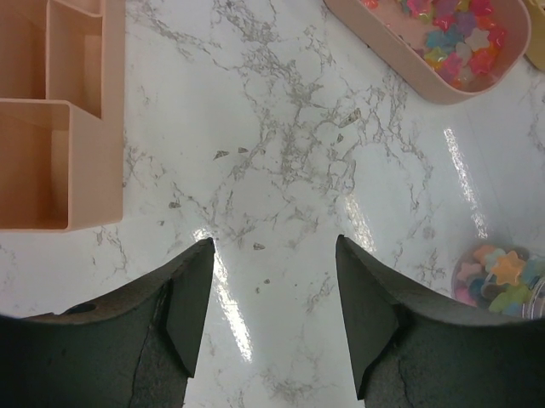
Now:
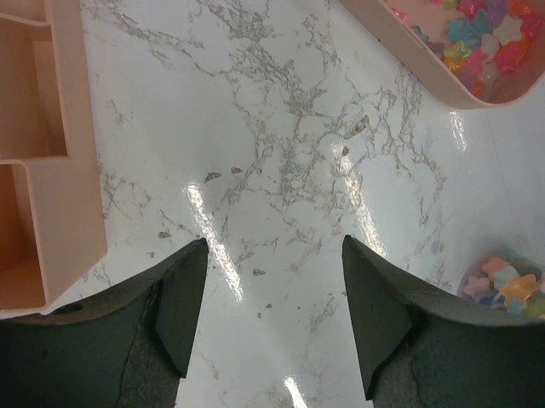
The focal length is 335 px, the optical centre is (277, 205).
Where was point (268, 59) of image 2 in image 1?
[274, 58]
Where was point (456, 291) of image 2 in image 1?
[450, 279]
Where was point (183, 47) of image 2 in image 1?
[204, 46]
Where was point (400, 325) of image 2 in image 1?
on the gripper
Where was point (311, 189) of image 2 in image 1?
[309, 170]
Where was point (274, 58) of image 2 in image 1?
[279, 58]
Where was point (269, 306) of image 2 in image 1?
[267, 281]
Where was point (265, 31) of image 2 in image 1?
[272, 36]
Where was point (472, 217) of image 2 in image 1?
[460, 205]
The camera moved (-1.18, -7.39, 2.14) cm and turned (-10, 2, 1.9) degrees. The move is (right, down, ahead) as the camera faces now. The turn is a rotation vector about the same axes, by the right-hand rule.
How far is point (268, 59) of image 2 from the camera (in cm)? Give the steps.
Match in image 1: (274, 58)
Lens distortion: small
Corrected for the turn = (274, 58) rotated by (10, -2, -1.9) degrees = (255, -18)
Shift in y = -18 − 59 = -77 px
Pixels from centre = -18 − 205 = -223 px
Depth = (focal length × move down − pixels from centre × move ahead) / shift = (335 × (-7.39) − (-223) × 2.14) / (-77) = (-2475.65 − (-477.22)) / (-77) = -1998.43 / (-77) = 26.0 cm
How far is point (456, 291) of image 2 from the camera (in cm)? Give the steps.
Match in image 1: (450, 279)
Lens distortion: small
Corrected for the turn = (450, 279) rotated by (10, -2, -1.9) degrees = (433, 213)
Shift in y = 213 − 291 = -78 px
Pixels from centre = 213 − 205 = 8 px
Depth = (focal length × move down − pixels from centre × move ahead) / shift = (335 × (-7.39) − 8 × 2.14) / (-78) = (-2475.65 − 17.12) / (-78) = -2492.77 / (-78) = 32.0 cm
